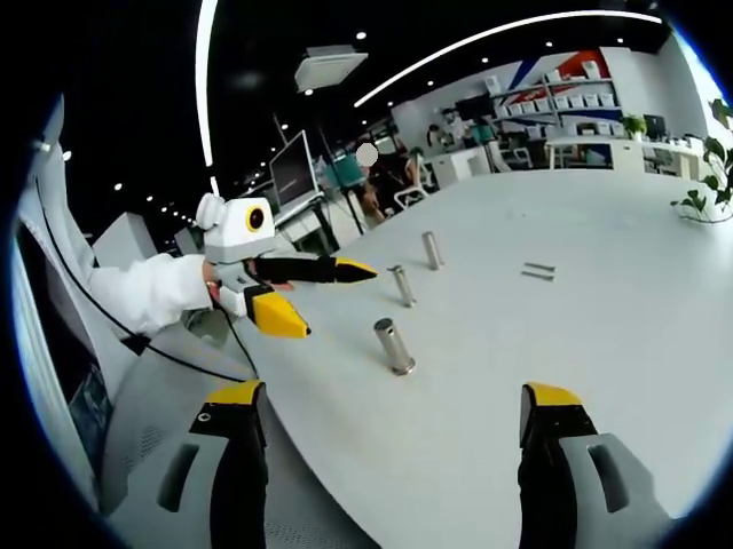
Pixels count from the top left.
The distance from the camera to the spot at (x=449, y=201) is 78.0 cm.
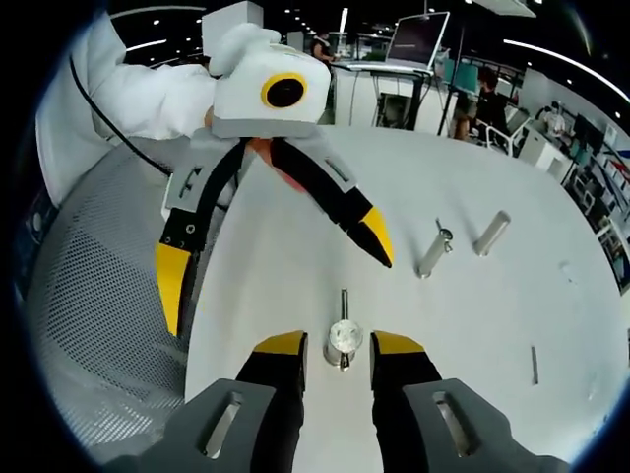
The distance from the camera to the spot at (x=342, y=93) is 169.8 cm.
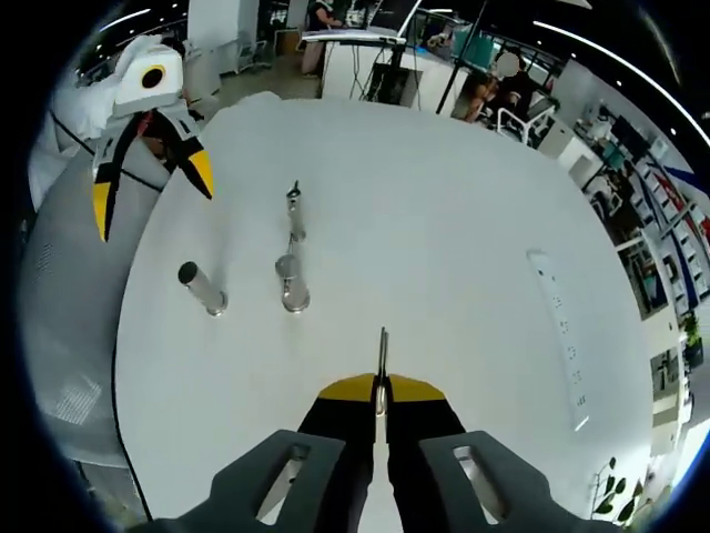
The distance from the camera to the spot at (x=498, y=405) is 19.6 cm.
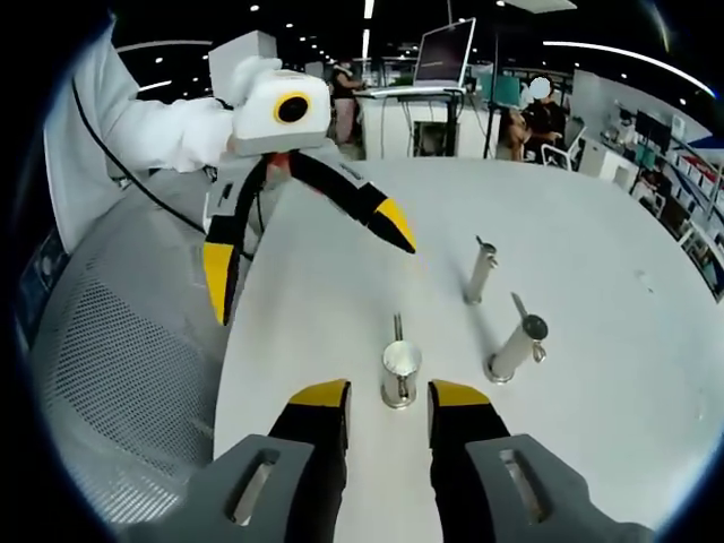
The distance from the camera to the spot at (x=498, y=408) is 14.2 cm.
